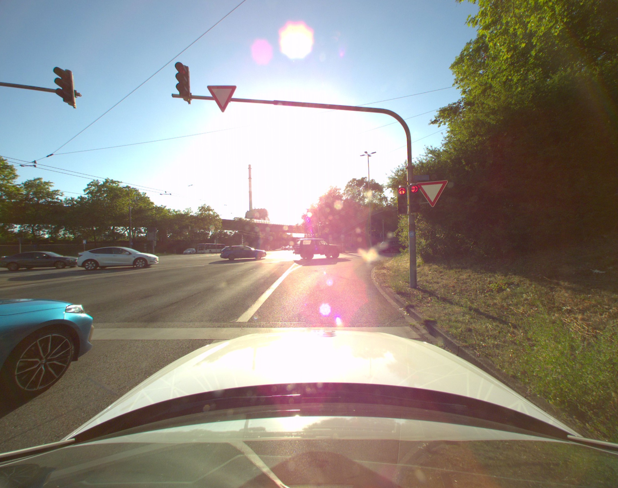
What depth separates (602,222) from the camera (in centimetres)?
582

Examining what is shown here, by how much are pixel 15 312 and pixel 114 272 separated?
15672 millimetres

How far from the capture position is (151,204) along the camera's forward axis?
70688 mm

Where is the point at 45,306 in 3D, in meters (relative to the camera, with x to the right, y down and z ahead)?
(-2.95, 0.69, 2.55)

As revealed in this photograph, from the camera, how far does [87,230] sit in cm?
5452

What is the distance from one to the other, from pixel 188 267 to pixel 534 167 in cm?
1893

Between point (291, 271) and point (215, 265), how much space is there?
317 inches

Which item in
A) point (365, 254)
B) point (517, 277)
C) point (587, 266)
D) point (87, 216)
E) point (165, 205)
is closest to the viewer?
point (587, 266)

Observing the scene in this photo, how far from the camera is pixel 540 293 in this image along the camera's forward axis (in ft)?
15.2

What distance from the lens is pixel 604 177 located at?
5900 mm

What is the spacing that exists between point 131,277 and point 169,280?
10.1ft

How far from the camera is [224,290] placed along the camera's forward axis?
25.7 feet

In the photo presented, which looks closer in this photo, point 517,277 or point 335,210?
point 517,277

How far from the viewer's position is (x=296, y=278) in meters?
10.1

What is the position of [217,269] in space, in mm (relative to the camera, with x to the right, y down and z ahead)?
(-6048, 1673, 14647)

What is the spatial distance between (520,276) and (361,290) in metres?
3.96

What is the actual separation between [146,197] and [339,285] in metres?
80.3

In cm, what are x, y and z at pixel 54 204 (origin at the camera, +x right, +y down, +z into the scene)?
(-5901, -863, 5281)

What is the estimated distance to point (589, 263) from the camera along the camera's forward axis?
4757mm

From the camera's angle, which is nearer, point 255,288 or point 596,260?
point 596,260

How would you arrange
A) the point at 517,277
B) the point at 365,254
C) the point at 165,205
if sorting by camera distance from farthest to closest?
the point at 165,205, the point at 365,254, the point at 517,277

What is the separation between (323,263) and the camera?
17.0 m

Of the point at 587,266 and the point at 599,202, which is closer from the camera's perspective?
the point at 587,266
